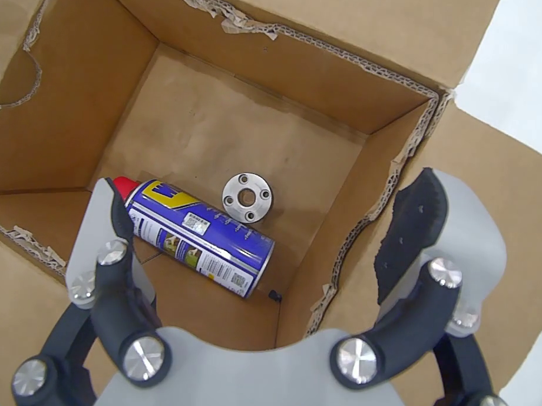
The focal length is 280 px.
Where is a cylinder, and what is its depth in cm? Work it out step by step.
Pixel: (205, 240)
Endpoints: (171, 256), (202, 201)
Apparent size = √((202 − 171)² + (256 − 201)²) = 63 px
Actual size ≈ 6.2 cm
Depth = focal length × actual size ÷ apparent size = 280 × 6.2 ÷ 63 = 27.6 cm
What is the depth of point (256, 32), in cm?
19.6
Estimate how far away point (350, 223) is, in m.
0.214
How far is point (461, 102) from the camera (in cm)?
31.6
